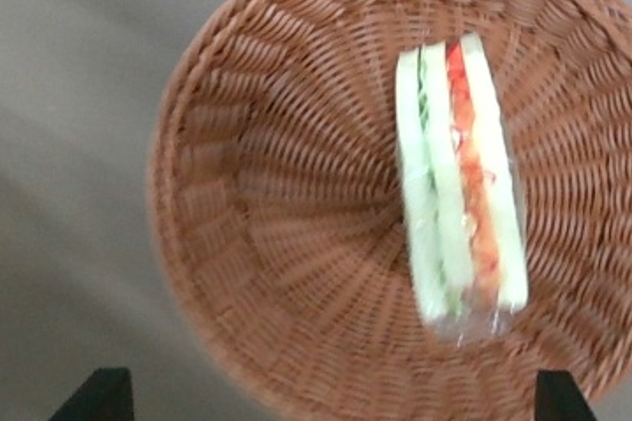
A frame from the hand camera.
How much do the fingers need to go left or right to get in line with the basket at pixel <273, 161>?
It comes to 2.2 inches to the left.

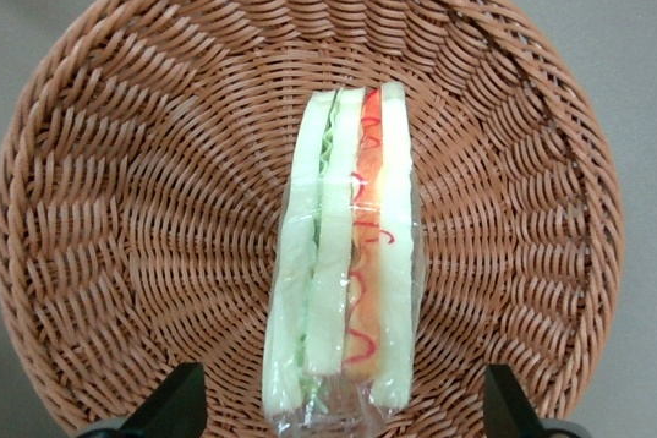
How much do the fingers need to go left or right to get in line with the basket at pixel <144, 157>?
It comes to 4.6 inches to the left.

